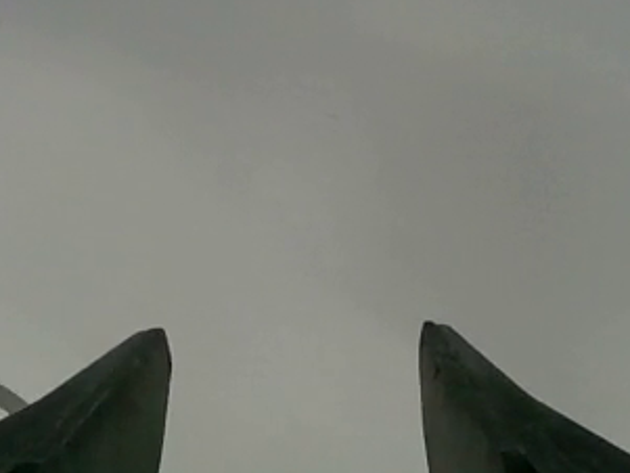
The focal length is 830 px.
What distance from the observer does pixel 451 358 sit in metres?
0.126

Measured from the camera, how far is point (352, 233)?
33.8 centimetres

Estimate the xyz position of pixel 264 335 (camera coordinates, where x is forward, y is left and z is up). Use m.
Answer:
(0.338, 0.020, -0.041)

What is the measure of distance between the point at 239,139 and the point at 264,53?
0.045 meters

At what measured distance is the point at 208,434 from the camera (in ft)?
1.094

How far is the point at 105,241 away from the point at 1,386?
83 mm

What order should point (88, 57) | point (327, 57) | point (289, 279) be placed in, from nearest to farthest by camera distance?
1. point (289, 279)
2. point (327, 57)
3. point (88, 57)

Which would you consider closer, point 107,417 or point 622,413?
point 107,417

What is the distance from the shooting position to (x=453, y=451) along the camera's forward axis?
4.24 inches

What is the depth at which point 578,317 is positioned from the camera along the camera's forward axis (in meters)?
0.291

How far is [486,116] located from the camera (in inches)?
13.09

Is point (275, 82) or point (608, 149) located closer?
point (608, 149)

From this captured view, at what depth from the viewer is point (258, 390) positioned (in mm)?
331

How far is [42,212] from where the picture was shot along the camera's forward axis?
0.412m

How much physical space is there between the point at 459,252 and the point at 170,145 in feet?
0.502

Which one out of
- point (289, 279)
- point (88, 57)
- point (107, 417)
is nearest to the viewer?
point (107, 417)

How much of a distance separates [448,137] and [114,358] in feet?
0.762

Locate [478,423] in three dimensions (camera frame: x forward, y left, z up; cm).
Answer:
(9.7, -1.9, -2.2)

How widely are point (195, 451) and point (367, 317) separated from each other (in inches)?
3.48

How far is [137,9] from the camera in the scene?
43.5cm

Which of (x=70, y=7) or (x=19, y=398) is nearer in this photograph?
(x=19, y=398)

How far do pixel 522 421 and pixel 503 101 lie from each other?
0.823ft

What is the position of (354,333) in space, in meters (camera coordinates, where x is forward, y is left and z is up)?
(0.323, -0.016, -0.038)
